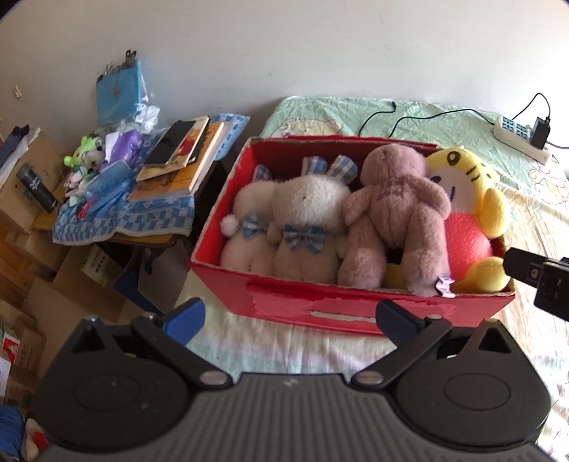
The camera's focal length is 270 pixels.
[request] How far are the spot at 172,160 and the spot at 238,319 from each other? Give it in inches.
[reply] 15.4
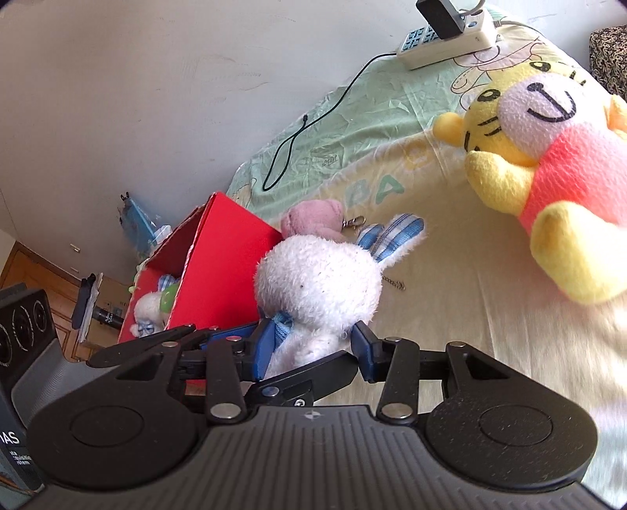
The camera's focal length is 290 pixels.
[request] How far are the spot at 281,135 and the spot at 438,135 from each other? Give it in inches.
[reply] 20.4
